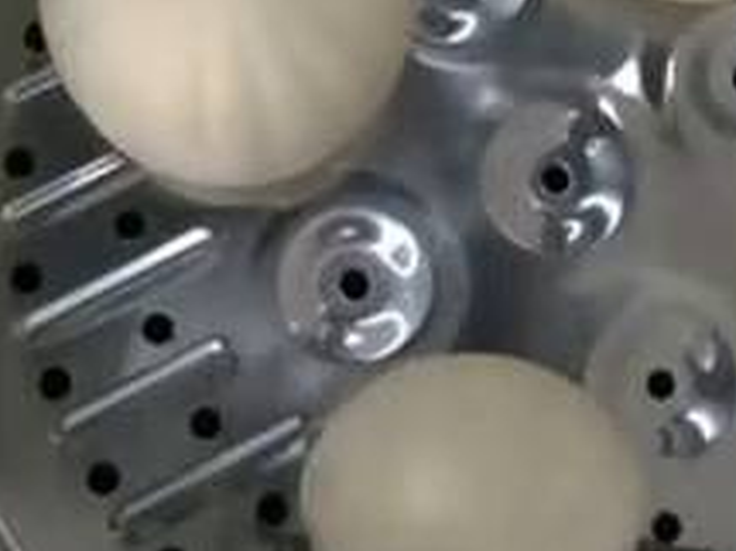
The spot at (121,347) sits 0.25 meters from the camera.
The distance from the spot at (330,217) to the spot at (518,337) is 0.05 meters.
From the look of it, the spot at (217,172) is 0.23 meters from the camera.
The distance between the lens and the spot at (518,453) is 0.23 meters.
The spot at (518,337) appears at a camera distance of 0.25 meters.
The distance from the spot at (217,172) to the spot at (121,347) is 0.05 meters.
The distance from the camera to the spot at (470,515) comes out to 0.23 meters.
